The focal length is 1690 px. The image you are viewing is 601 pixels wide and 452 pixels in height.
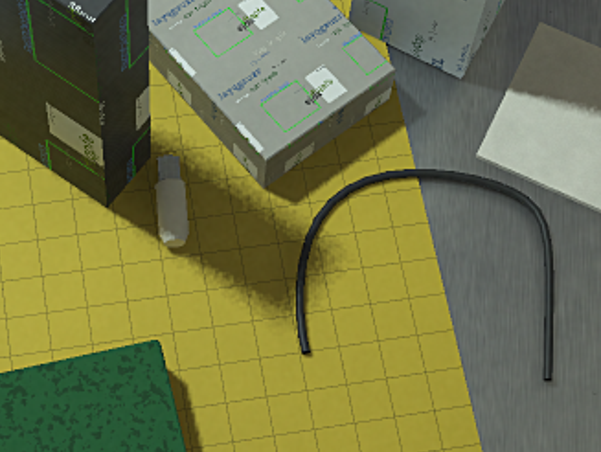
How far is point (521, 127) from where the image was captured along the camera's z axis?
94.9 centimetres

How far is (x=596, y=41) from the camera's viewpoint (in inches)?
38.62

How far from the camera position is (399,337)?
893 mm

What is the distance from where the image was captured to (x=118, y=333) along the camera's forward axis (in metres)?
0.883

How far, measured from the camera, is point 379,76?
3.013 feet
